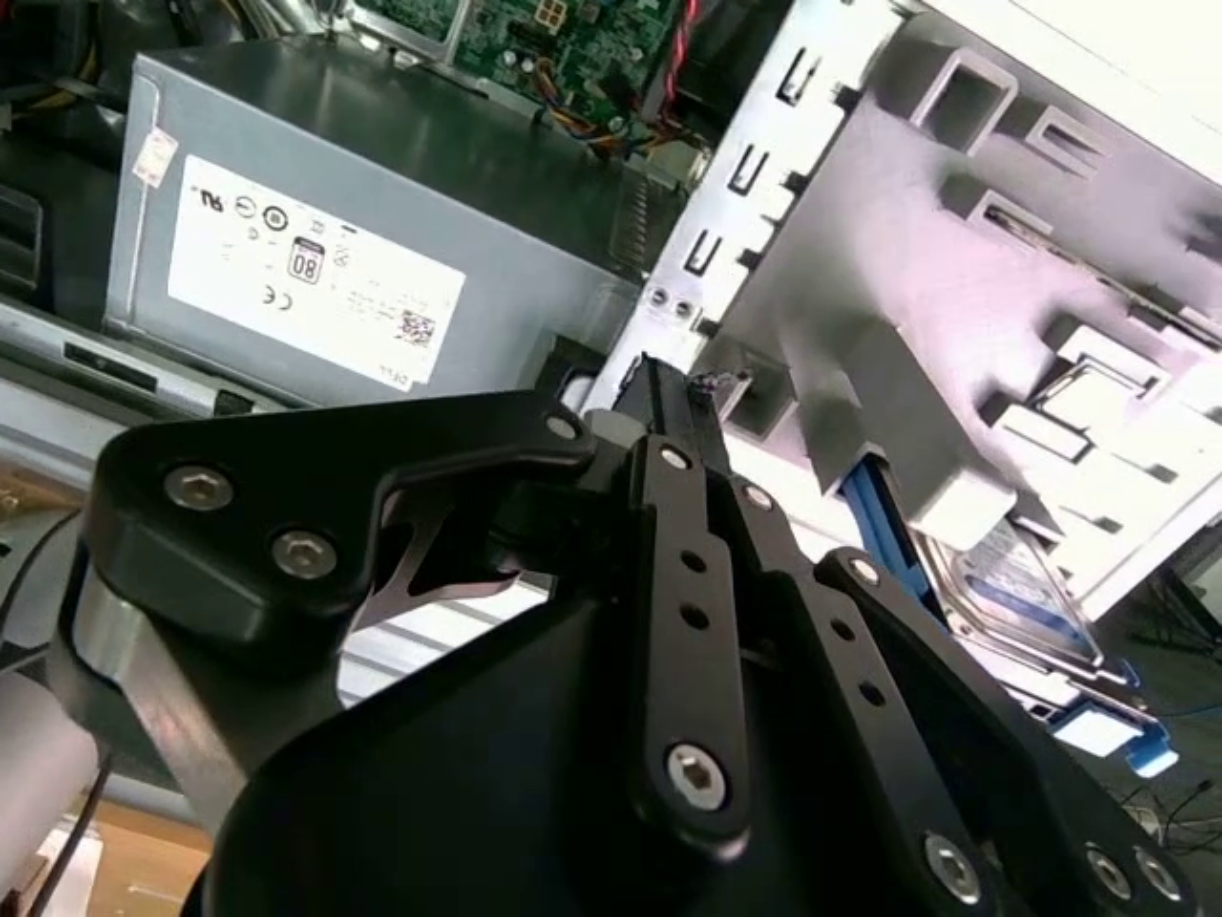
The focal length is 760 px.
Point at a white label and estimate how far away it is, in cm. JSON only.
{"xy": [264, 262], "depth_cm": 20.8}
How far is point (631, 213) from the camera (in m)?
0.27
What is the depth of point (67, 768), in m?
0.39
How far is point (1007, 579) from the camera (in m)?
0.32
